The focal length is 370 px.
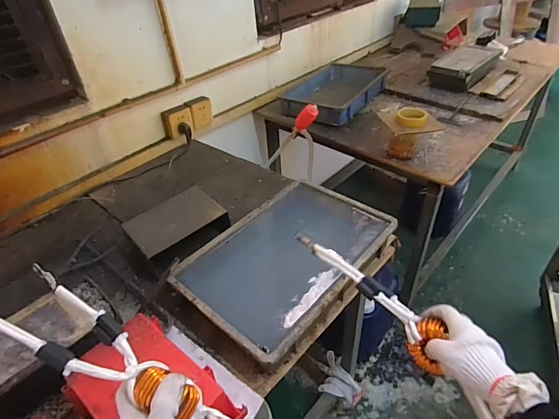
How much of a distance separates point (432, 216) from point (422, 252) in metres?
0.153

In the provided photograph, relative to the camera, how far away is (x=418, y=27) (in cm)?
206.0

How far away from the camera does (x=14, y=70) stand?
926 millimetres

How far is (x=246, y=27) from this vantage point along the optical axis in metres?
1.366

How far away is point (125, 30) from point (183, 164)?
1.356 ft

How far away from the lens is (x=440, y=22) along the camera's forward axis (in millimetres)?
2044

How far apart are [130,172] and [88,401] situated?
32.56 inches

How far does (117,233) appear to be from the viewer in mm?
1007

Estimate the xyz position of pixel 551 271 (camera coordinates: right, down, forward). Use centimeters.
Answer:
(119.7, 27.4, 161.4)

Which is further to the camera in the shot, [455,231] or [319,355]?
[455,231]

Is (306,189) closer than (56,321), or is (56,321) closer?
(56,321)

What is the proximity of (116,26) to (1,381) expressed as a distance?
89.5 cm

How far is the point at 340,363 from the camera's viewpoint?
1.299 metres

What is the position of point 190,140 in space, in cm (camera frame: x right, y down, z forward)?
(-31.0, -24.3, 130.7)

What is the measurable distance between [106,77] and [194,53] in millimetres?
301

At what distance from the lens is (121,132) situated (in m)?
1.187

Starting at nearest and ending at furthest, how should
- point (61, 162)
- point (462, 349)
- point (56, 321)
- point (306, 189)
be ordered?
point (462, 349) → point (56, 321) → point (306, 189) → point (61, 162)

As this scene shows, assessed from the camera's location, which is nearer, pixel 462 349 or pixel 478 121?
pixel 462 349

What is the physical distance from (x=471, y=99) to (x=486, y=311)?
1065mm

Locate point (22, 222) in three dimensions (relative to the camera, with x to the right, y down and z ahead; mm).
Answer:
(-713, 35, 1046)

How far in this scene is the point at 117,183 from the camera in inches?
46.55

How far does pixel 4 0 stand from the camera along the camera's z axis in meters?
0.855

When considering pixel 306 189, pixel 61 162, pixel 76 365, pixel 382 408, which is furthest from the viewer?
pixel 382 408
